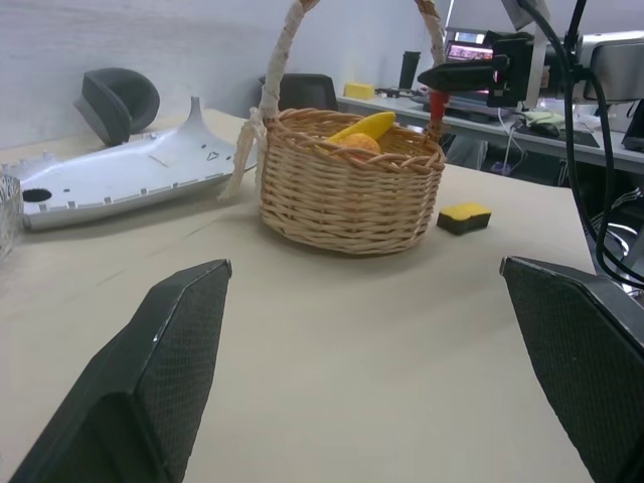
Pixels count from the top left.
How far off is the basket at [347, 192] from the spot at pixel [499, 42]? Report lengths in centimetres. A rough figure will do. Write numbers in words. Answer: Nineteen centimetres
By how much does the camera's distance to the spot at pixel [372, 119] exceed its distance to the spot at pixel [583, 72]? Report lengths in centimetres. A rough figure will do. Write numbers in words. Answer: Twelve centimetres
From where this photo was taken, how far away is the spot at pixel [57, 138]? Report lengths in centimetres. A rough figure will do. Write numbers in words. Answer: Sixty-eight centimetres
